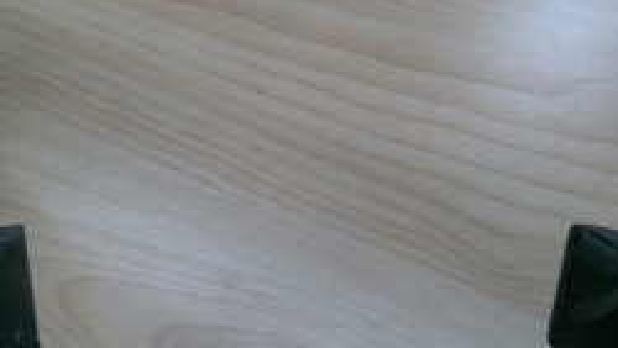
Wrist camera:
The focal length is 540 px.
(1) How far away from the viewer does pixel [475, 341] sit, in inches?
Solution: 5.0in
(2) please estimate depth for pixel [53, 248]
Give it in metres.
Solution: 0.140m
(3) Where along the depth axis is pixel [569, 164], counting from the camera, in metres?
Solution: 0.159m
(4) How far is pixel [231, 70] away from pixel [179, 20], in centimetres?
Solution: 3.4cm
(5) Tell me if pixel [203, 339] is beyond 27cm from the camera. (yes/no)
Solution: no
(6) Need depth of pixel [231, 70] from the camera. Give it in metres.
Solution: 0.180m
